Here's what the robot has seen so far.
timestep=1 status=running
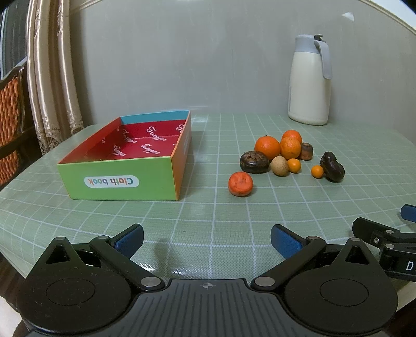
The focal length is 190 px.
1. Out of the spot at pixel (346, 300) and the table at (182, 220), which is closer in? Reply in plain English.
Between the spot at pixel (346, 300) and the table at (182, 220), the one closer to the camera is the spot at pixel (346, 300).
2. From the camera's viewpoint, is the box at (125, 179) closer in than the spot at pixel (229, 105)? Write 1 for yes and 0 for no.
1
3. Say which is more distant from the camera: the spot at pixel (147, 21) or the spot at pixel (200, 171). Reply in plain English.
Of the spot at pixel (147, 21) and the spot at pixel (200, 171), the more remote from the camera is the spot at pixel (147, 21).
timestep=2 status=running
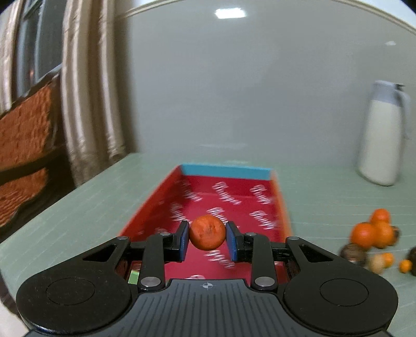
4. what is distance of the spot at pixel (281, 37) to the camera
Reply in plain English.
The spot at pixel (281, 37) has a depth from the camera of 39.4 cm.
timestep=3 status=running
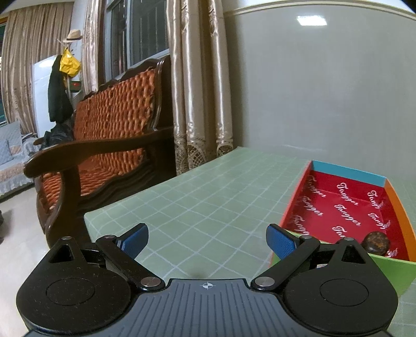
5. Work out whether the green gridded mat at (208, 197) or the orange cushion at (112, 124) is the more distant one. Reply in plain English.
In terms of distance to the camera, between the green gridded mat at (208, 197) and the orange cushion at (112, 124) the larger belongs to the orange cushion.
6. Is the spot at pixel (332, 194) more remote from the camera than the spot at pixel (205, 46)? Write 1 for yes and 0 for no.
0
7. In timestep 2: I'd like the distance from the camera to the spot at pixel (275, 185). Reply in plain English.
The distance from the camera to the spot at pixel (275, 185) comes out to 26.9 cm.
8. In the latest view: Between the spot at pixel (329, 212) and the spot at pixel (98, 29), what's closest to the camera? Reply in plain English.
For the spot at pixel (329, 212) versus the spot at pixel (98, 29), closer to the camera is the spot at pixel (329, 212).
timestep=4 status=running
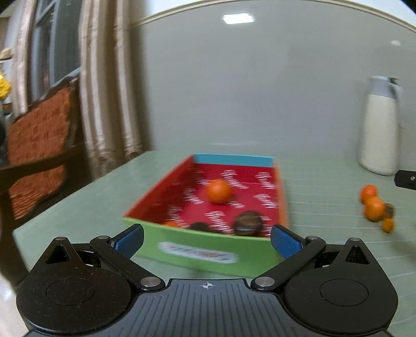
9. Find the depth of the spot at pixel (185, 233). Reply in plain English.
The spot at pixel (185, 233) lies at roughly 16.9 cm from the camera.
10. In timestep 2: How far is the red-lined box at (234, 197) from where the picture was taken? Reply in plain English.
The z-distance from the camera to the red-lined box at (234, 197) is 34.2 cm.
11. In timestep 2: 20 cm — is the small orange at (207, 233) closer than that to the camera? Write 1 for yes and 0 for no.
1
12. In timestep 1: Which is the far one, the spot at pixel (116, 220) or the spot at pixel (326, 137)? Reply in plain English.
Out of the spot at pixel (116, 220) and the spot at pixel (326, 137), the one further from the camera is the spot at pixel (326, 137).
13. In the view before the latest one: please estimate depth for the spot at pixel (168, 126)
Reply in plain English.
The photo places the spot at pixel (168, 126) at a depth of 74.5 cm.
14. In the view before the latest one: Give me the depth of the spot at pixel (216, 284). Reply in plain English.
Along the camera's viewing axis, the spot at pixel (216, 284) is 6.0 cm out.
